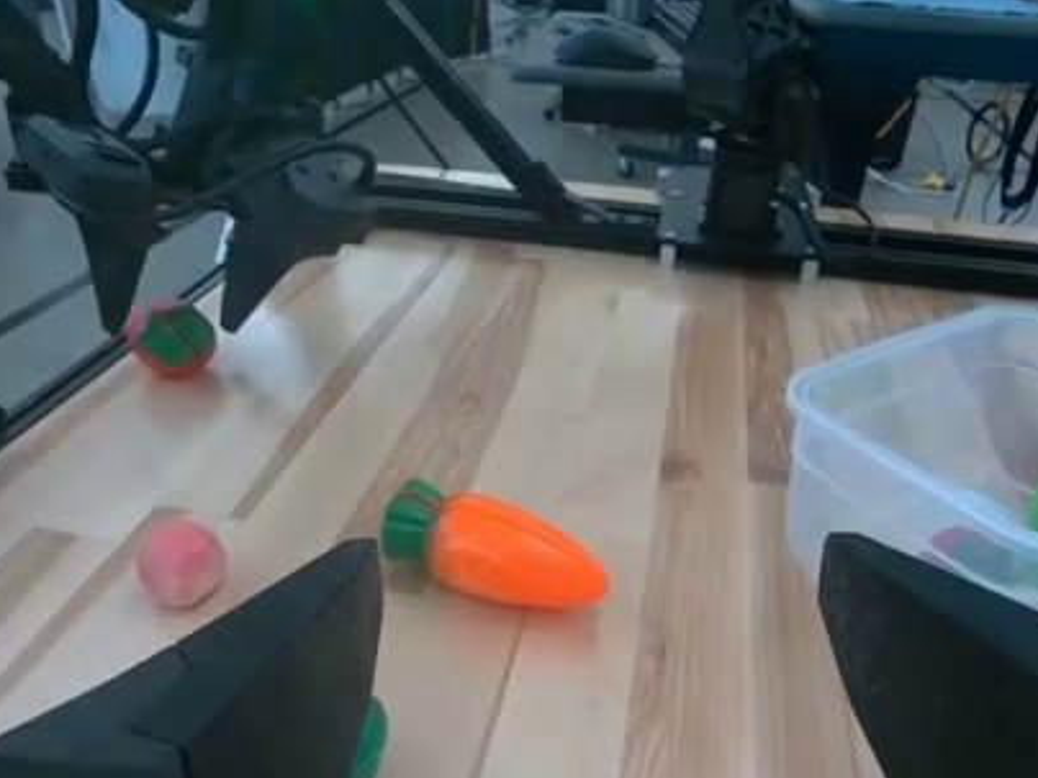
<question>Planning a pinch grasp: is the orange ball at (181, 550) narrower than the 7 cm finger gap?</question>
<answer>Yes</answer>
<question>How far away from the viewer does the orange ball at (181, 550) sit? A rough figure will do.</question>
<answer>Approx. 32 cm</answer>
